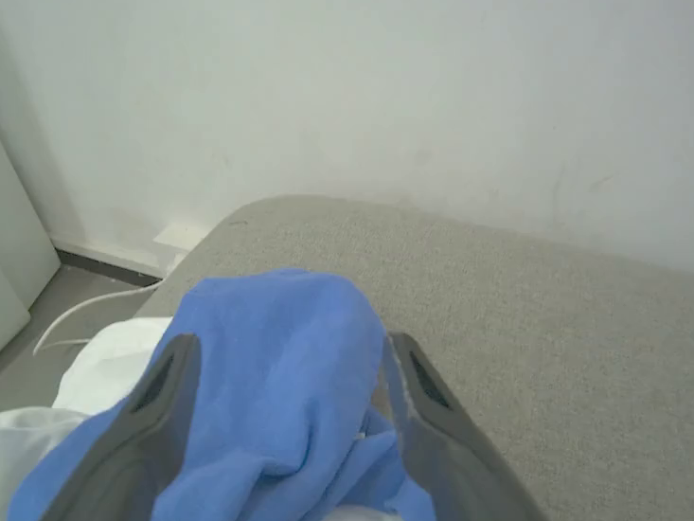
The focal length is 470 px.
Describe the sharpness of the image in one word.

Soft

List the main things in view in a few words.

Blue cloth, white fabric, grey upholstered surface, gripper fingers, cable, wall, floor

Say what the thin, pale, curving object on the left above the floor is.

It looks like a white cable.

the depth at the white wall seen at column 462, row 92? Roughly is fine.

48cm

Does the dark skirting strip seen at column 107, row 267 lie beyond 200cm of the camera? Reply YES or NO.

NO

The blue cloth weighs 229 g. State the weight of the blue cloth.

The blue cloth weighs 229 g.

